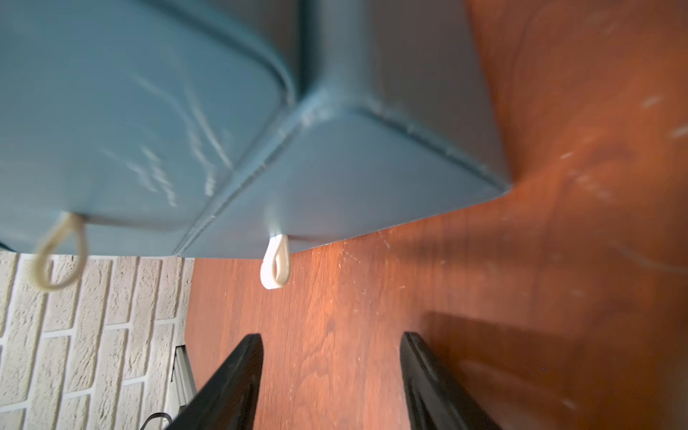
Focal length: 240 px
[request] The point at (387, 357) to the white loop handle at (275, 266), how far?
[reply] Approximately 6.1 cm.
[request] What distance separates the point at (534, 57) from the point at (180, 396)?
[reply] Roughly 66.8 cm.
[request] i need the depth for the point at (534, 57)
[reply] I'd estimate 7.2 cm.
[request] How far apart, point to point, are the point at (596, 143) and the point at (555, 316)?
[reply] About 4.2 cm.
